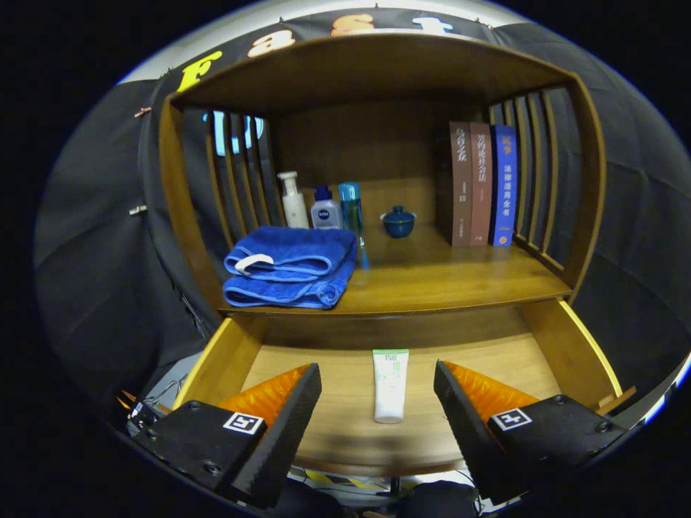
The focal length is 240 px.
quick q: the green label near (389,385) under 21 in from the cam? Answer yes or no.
Yes

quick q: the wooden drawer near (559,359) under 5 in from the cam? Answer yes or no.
No

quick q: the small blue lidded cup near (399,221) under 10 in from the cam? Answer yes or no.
No

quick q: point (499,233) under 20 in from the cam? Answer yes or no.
Yes

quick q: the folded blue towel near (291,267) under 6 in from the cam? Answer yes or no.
No

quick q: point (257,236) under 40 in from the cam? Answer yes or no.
Yes

